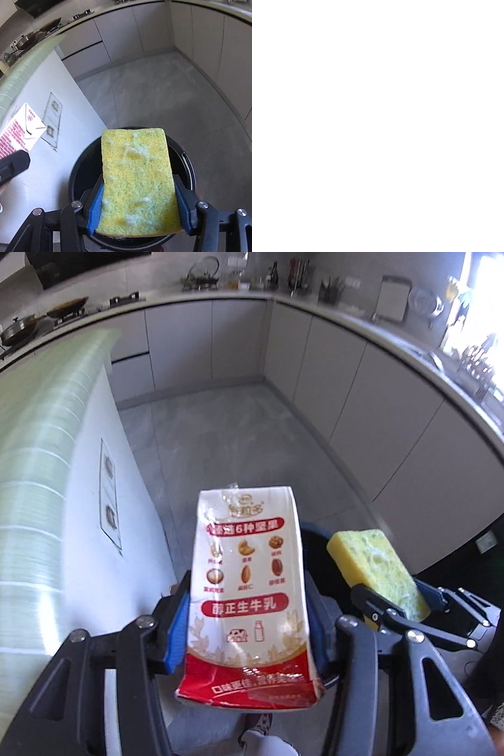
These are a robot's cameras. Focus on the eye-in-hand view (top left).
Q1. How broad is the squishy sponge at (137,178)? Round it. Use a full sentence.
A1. The squishy sponge at (137,178) has a width of 5 cm.

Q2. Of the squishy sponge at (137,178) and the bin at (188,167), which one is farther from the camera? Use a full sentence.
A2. Of the bin at (188,167) and the squishy sponge at (137,178), the one farther from the camera is the bin.

